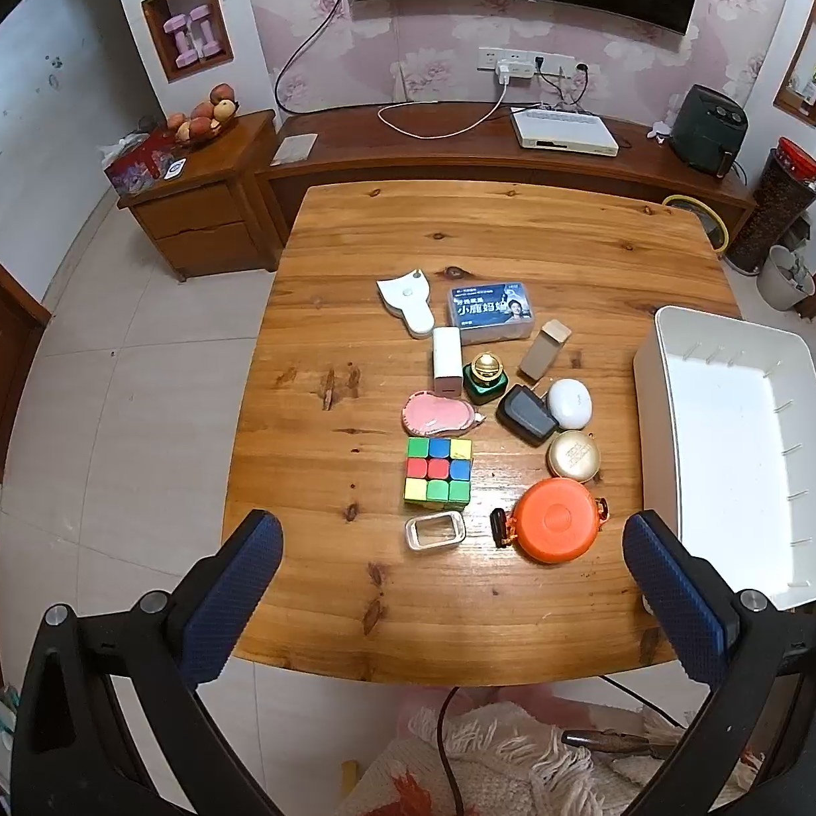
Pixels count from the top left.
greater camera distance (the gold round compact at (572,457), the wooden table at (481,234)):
wooden table
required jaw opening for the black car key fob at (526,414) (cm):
5.9
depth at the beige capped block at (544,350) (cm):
39.0
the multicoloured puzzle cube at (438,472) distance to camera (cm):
33.0
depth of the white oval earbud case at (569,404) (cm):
38.9
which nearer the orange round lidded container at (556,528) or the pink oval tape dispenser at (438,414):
orange round lidded container
